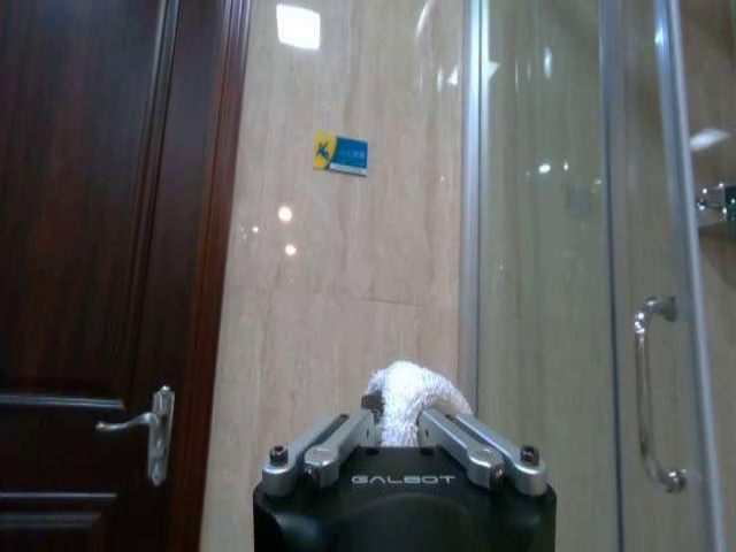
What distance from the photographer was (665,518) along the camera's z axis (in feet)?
1.310

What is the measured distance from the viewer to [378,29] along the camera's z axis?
89.3 centimetres

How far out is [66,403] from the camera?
0.758 m

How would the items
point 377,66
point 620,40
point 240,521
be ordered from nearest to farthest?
point 620,40
point 240,521
point 377,66

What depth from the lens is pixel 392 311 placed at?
2.664ft

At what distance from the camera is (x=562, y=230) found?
601mm

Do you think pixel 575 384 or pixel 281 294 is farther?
pixel 281 294

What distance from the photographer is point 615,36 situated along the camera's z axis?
20.24 inches

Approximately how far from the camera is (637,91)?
48.3 cm

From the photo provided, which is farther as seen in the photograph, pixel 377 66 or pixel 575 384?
pixel 377 66

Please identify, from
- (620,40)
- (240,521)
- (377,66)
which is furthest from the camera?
(377,66)

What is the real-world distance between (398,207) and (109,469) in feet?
2.392

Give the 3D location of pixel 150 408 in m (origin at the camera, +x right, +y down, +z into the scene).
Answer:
(-0.473, 0.201, 0.785)

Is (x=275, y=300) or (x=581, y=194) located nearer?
(x=581, y=194)

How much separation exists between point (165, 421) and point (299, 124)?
55.3cm

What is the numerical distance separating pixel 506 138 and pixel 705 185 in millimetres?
608

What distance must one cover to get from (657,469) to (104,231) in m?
1.007

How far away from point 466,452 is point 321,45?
86.6 cm

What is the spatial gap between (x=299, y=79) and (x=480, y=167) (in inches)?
17.23

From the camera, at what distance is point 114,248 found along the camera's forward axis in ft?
2.653

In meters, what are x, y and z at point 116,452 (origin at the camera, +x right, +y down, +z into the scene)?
(-0.530, 0.263, 0.764)

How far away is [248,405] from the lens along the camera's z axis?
73.4 cm

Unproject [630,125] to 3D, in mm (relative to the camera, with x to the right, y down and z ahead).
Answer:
(331, -151, 484)
